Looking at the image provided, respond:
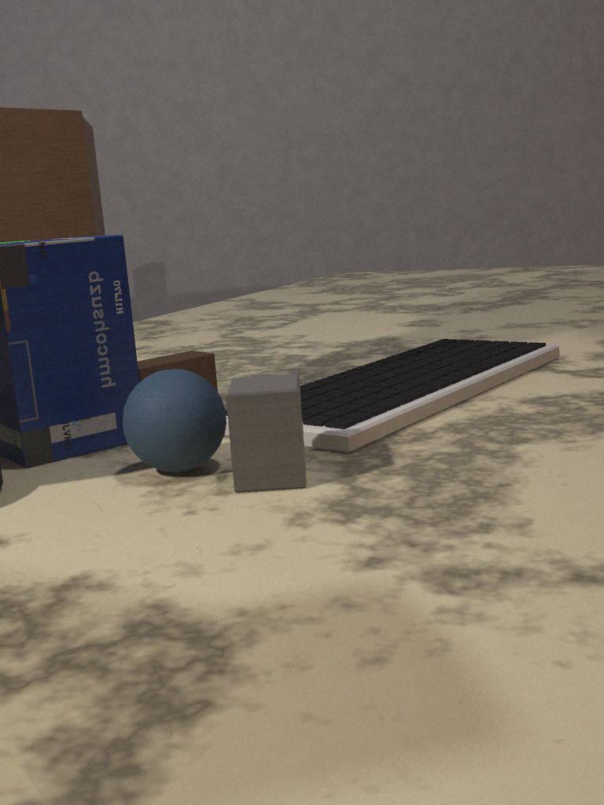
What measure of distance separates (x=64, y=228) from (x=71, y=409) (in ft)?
3.042

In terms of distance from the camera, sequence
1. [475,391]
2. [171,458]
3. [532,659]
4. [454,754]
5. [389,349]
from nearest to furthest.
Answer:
[454,754]
[532,659]
[171,458]
[475,391]
[389,349]

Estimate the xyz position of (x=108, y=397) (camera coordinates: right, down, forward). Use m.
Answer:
(-0.140, -0.004, 0.656)

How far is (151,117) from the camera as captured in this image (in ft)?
12.844

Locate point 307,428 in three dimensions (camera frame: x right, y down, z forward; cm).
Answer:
(0.4, 1.8, 62.4)

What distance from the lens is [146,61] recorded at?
152.21 inches

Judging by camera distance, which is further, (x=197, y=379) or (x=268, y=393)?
(x=197, y=379)

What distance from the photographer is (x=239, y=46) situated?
390.9 cm

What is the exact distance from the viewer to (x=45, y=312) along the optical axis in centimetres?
61.9

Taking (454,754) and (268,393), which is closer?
(454,754)

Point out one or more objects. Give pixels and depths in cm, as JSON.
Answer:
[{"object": "keyboard", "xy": [409, 388], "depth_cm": 71.4}, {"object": "block", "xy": [267, 433], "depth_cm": 53.1}]

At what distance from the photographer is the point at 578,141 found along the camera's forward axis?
4.212 meters

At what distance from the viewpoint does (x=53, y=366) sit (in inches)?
24.72

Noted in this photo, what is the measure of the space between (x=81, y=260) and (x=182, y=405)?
14.7cm

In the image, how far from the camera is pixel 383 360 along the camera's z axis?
84.2 centimetres

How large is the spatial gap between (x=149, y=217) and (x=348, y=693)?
151.97 inches

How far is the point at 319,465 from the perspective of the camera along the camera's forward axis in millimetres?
583

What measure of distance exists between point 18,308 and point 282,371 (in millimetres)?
355
